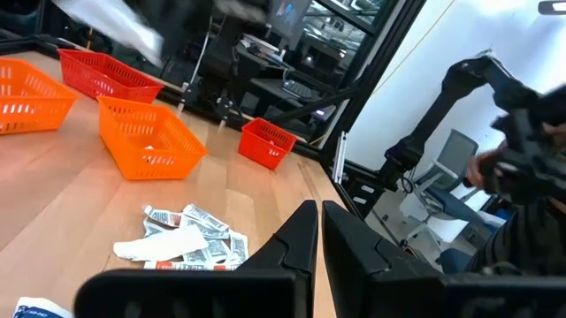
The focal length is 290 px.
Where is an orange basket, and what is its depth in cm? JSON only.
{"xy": [150, 131], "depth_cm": 48.4}
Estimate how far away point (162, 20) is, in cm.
25.1
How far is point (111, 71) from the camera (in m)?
0.621
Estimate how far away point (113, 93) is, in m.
0.520
